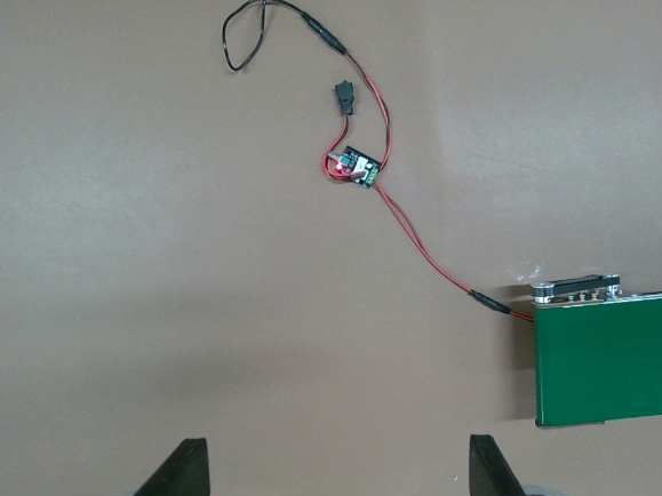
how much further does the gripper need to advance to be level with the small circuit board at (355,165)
Close to 40.3 centimetres.
